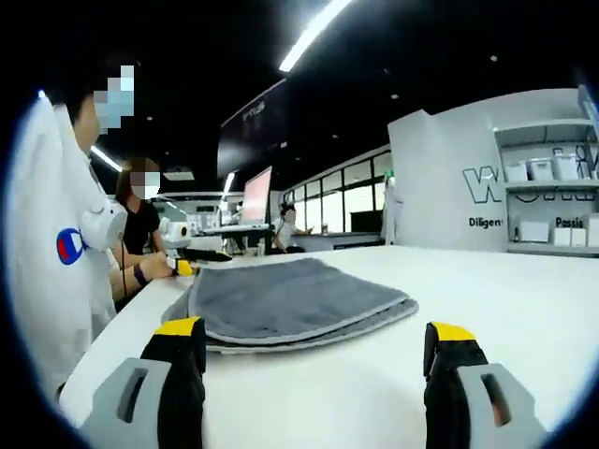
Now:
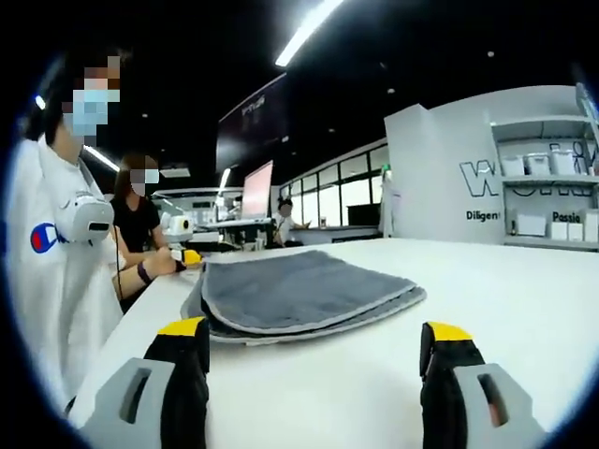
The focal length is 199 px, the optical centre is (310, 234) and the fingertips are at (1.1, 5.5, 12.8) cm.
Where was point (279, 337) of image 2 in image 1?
[253, 347]
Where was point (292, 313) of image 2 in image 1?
[272, 324]
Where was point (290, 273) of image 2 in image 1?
[281, 282]
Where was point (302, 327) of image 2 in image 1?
[279, 339]
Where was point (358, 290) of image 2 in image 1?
[348, 301]
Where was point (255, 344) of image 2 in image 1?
[230, 353]
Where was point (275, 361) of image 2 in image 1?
[252, 371]
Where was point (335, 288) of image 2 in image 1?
[324, 298]
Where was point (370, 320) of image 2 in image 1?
[353, 334]
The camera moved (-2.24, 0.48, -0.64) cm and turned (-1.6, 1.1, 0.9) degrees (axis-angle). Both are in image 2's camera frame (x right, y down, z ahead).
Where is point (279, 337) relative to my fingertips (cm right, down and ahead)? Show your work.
In image 1: (253, 347)
Lens distortion: too large to triangulate
Estimated depth ≈ 16.1 cm
Right of the camera ≈ -2.8 cm
Down from the camera ≈ 9.3 cm
Offset = (right, down, depth) - fingertips = (-2.8, 9.3, 16.1) - (1.1, 5.5, 12.8) = (-3.9, 3.8, 3.3) cm
Between the fingers? no
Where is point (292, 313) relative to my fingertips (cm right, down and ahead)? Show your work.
In image 1: (272, 324)
Lens distortion: too large to triangulate
Estimated depth ≈ 20.2 cm
Right of the camera ≈ -1.9 cm
Down from the camera ≈ 8.6 cm
Offset = (right, down, depth) - fingertips = (-1.9, 8.6, 20.2) - (1.1, 5.5, 12.8) = (-3.0, 3.1, 7.4) cm
Between the fingers? no
